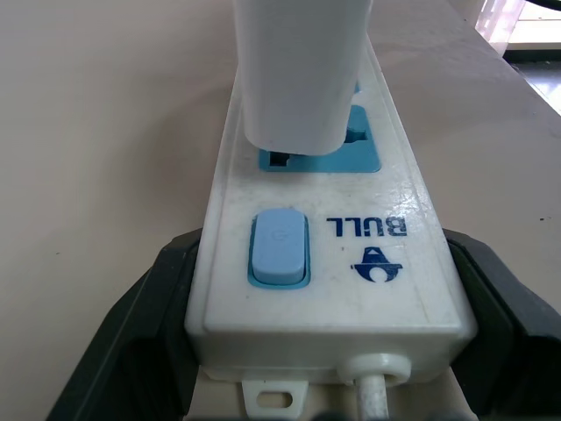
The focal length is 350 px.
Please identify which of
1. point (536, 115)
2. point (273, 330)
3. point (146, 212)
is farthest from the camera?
point (536, 115)

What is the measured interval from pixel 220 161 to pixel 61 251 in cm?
6.1

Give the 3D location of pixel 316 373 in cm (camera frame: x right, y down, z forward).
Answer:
(0.8, 3.7, 7.8)

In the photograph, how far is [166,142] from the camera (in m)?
0.145

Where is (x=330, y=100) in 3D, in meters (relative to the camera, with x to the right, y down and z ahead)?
(0.009, -0.021, 0.066)

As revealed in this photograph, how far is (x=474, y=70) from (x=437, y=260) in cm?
16.6

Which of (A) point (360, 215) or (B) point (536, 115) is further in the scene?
(B) point (536, 115)

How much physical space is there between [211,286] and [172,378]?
18mm

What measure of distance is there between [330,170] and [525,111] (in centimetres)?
13.4

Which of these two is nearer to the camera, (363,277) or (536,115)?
(363,277)

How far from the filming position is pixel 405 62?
0.197 meters

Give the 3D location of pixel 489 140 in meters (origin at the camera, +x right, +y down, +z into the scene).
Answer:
(0.091, -0.031, 0.150)

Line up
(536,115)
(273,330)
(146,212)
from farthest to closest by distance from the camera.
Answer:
(536,115)
(146,212)
(273,330)

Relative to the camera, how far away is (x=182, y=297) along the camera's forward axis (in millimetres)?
69

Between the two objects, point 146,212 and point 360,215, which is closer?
point 360,215

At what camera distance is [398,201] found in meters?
0.086

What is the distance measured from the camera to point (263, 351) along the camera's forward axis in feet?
0.229

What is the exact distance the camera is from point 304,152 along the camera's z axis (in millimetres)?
79

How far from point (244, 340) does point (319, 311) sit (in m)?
0.015

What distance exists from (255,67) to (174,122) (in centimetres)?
10.4

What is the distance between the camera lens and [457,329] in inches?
2.53

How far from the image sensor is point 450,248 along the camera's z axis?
8.0 centimetres

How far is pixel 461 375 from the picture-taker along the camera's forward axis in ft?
0.237
